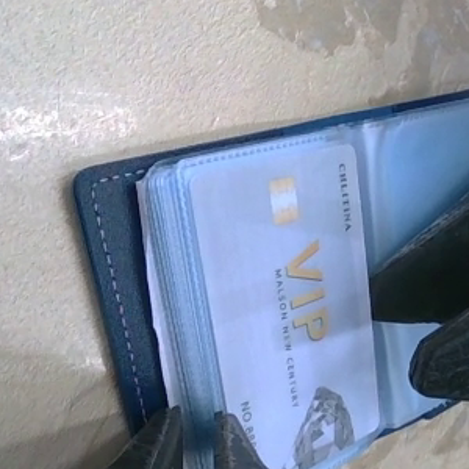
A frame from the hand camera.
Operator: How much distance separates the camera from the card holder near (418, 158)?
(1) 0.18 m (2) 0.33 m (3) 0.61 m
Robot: 1
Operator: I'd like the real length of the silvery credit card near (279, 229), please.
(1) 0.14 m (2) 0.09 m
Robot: 2
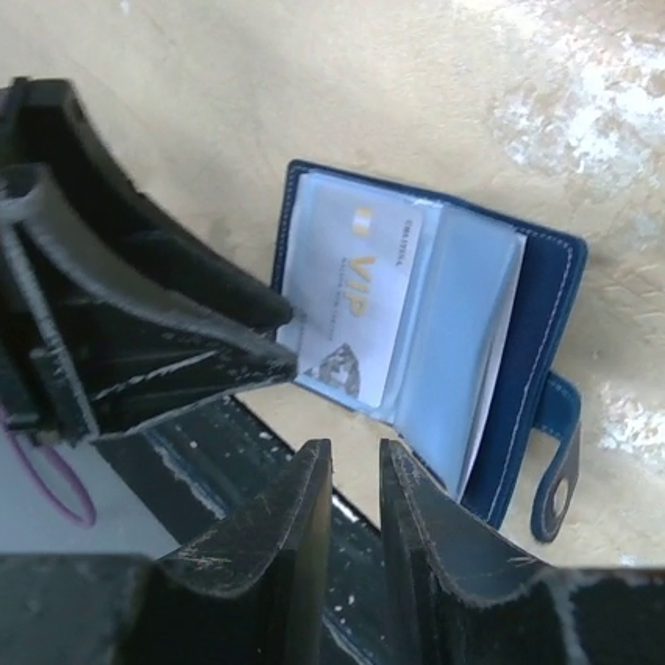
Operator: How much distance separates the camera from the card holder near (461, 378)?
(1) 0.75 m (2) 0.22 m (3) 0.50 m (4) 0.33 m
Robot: 2
